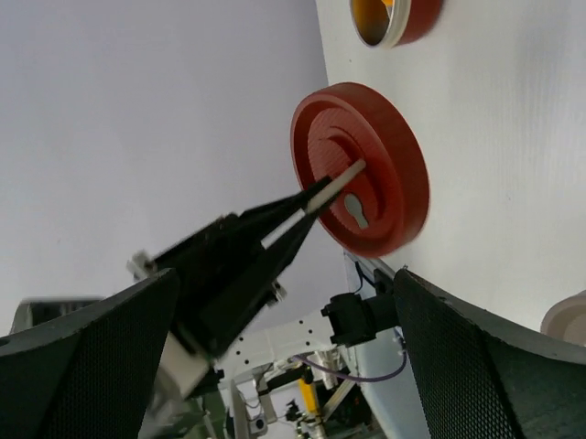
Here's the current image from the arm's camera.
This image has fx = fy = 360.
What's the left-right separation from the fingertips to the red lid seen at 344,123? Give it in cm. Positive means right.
3.5
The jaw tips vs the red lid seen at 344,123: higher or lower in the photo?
lower
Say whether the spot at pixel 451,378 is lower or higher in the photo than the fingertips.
lower
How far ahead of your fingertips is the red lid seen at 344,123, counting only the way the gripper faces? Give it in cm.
10.2
